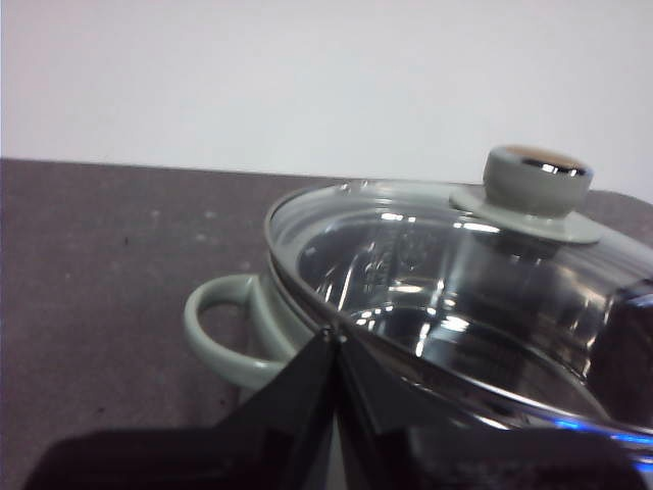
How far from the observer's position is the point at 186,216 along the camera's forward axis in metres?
0.581

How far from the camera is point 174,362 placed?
340mm

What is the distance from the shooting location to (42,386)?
301mm

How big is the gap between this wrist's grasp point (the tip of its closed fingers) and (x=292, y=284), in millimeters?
62

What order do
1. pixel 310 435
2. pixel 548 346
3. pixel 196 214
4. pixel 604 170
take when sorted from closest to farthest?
pixel 310 435 → pixel 548 346 → pixel 196 214 → pixel 604 170

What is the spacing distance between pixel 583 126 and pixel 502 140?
0.203 m

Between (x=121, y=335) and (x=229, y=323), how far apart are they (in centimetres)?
8.2

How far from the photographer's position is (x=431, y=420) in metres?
0.081

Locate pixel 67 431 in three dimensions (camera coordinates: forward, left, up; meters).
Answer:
(0.275, 0.157, -0.110)

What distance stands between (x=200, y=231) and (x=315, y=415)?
484mm

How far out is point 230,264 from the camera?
0.484 meters

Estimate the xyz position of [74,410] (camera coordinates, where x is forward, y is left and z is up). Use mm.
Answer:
(288, 160, -103)

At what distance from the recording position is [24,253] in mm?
444

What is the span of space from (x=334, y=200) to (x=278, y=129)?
1.734ft

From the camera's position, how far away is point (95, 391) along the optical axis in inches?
11.99

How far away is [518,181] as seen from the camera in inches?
8.28

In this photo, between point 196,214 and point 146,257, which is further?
point 196,214

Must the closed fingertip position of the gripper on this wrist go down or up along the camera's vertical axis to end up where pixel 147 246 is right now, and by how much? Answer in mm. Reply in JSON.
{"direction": "up", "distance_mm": 26}

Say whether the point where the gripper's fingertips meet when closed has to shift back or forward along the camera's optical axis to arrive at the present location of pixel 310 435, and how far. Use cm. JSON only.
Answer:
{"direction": "back", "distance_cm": 4.3}

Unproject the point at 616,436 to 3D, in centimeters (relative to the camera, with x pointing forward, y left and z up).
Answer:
(13.9, -8.5, -5.7)

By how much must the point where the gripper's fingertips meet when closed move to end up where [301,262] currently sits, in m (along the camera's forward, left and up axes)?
(0.119, 0.018, 0.017)

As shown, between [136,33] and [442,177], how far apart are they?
0.605m

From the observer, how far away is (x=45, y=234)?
48.4cm

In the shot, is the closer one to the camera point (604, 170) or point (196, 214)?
point (196, 214)

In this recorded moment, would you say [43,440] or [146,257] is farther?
[146,257]

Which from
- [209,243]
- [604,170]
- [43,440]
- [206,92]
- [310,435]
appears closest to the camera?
[310,435]

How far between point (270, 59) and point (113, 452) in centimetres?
76.7
